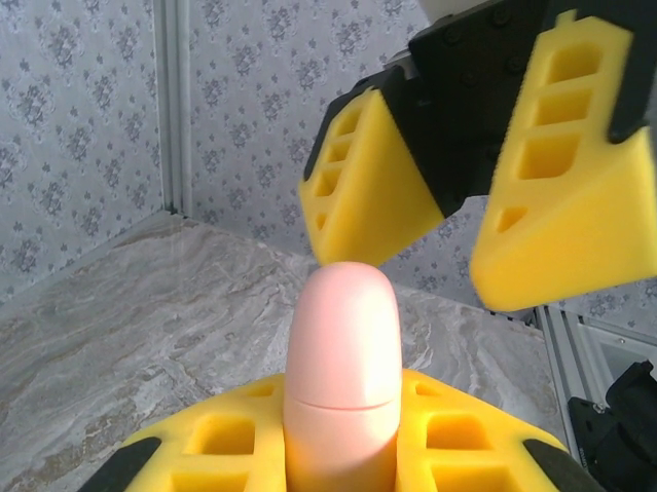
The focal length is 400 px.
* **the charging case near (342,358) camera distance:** 58 mm
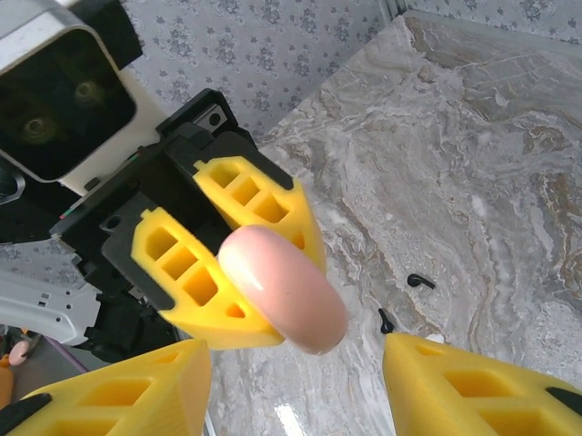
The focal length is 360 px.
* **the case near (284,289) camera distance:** 97 mm
